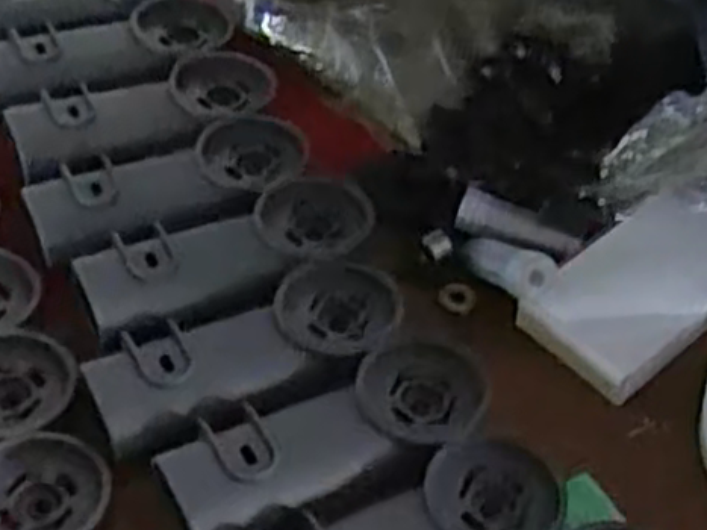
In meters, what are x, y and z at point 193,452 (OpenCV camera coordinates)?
(-0.072, 0.085, 0.502)

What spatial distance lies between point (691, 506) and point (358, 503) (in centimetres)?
17.1

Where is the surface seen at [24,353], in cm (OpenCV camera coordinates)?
(-16.6, 4.5, 57.1)

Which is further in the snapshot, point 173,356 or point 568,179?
point 568,179

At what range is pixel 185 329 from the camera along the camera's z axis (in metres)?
0.557

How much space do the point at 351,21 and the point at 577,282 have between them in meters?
0.241

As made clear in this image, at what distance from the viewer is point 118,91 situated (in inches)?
26.92

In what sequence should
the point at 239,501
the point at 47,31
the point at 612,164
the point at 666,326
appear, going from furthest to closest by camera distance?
the point at 47,31, the point at 612,164, the point at 666,326, the point at 239,501

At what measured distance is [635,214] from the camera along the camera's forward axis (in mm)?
600

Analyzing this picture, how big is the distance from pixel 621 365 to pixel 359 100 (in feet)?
0.845

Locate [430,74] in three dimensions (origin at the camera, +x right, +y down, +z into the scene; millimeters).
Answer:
(51, -123, 711)

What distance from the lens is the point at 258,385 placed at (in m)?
0.542

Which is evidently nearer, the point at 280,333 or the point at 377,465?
the point at 377,465

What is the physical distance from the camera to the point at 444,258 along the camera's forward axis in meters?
0.617

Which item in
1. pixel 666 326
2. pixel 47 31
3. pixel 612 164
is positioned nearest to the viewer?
pixel 666 326

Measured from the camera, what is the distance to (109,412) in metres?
0.528

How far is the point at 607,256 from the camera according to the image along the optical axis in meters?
0.594

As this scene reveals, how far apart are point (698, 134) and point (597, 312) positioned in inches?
4.59

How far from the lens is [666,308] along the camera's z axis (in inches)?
22.01

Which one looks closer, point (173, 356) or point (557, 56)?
point (173, 356)

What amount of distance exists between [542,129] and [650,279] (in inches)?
6.31

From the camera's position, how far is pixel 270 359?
55.4 cm

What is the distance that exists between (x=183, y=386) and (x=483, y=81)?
306 mm
